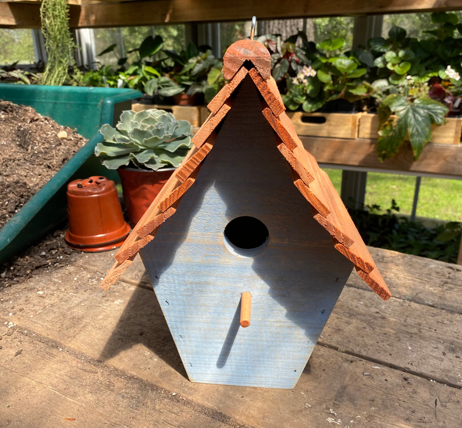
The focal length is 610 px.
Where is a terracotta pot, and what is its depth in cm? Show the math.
Position in the image: (95, 215)
Edges: (89, 178), (100, 250)
Size in pixels = sqrt((100 - 89)**2 + (250 - 178)**2) = 73 px
True size ~ 9.3 cm
Distance = focal length * true size / size in pixels = 610 * 9.3 / 73 = 77.7 cm
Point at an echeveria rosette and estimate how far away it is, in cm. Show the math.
Position in the image: (145, 140)
Edges: (94, 147), (190, 135)
Size in pixels = sqrt((190 - 94)**2 + (147 - 135)**2) = 97 px
True size ~ 12.8 cm
Distance = focal length * true size / size in pixels = 610 * 12.8 / 97 = 80.5 cm
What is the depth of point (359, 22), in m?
1.184
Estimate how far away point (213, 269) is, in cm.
56.5
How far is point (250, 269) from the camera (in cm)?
56.3
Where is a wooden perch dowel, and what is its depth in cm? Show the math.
Position in the image: (245, 309)
Edges: (245, 326), (246, 291)
Size in pixels = sqrt((246 - 245)**2 + (326 - 291)**2) = 35 px
True size ~ 3.2 cm
Distance = focal length * true size / size in pixels = 610 * 3.2 / 35 = 55.8 cm
